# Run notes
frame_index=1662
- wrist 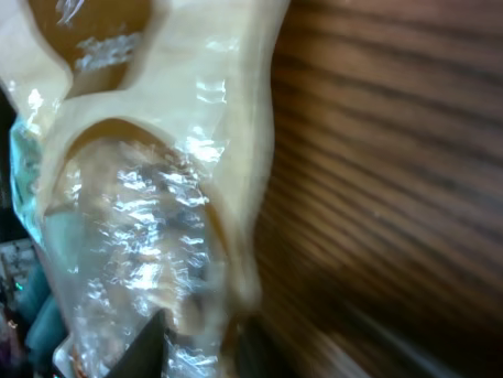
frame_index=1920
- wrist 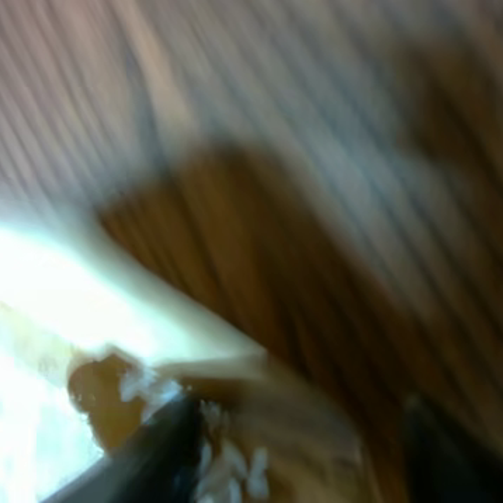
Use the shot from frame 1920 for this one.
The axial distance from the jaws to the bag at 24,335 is 0.025 m.
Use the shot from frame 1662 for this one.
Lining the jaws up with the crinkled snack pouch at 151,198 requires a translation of 0.014 m left and 0.029 m up.
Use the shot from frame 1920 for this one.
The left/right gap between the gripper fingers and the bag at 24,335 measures 0.072 m left.
